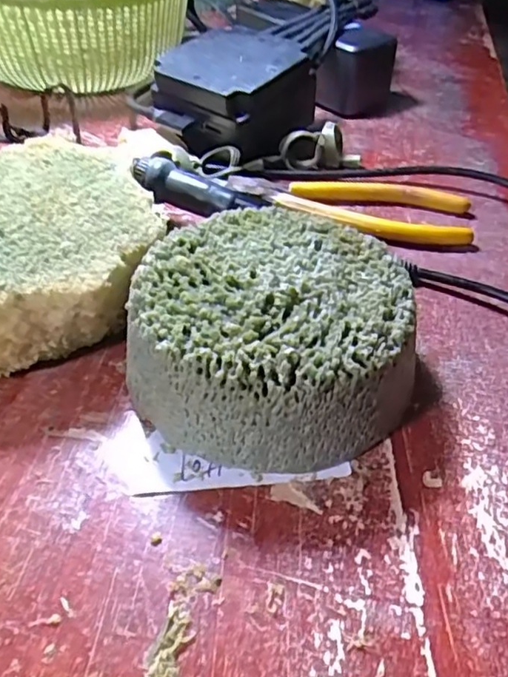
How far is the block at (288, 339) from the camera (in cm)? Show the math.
Edge pixels: (127, 338), (416, 338)
Real size ≈ 10.9 cm
Apparent size = 416 - 127 = 289 px
Focal length ≈ 580 px
Distance from the camera = focal length × real size / apparent size = 580 × 10.9 / 289 = 21.9 cm
